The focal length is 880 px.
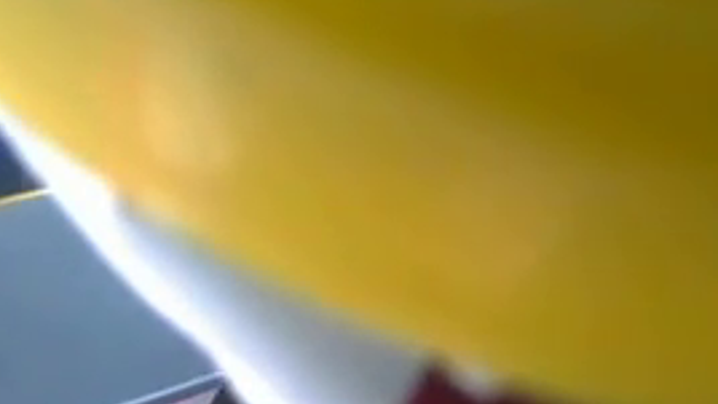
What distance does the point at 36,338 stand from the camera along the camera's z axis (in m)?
0.328

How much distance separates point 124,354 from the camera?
32.1cm

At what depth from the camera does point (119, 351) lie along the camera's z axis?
12.70 inches

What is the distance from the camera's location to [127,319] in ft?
1.084
